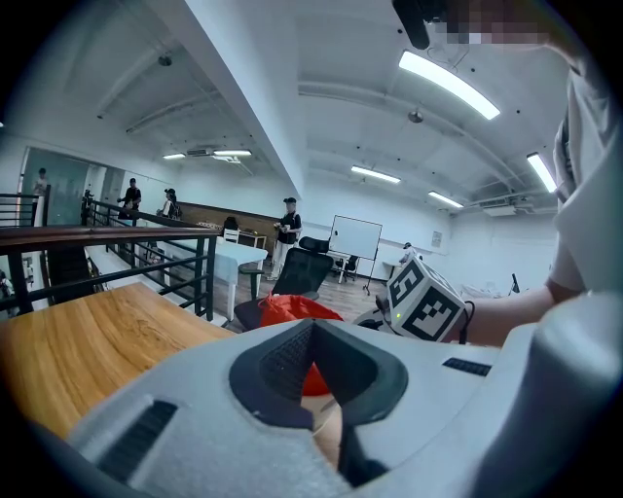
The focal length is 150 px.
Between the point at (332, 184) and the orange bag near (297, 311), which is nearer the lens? the orange bag near (297, 311)
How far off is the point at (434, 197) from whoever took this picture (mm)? 4084 millimetres
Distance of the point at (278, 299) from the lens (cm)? 25.5 centimetres
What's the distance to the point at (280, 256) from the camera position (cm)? 331.8 centimetres
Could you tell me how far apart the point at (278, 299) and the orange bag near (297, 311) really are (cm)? 5.1 centimetres
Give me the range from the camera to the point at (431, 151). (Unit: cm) 237.2 centimetres
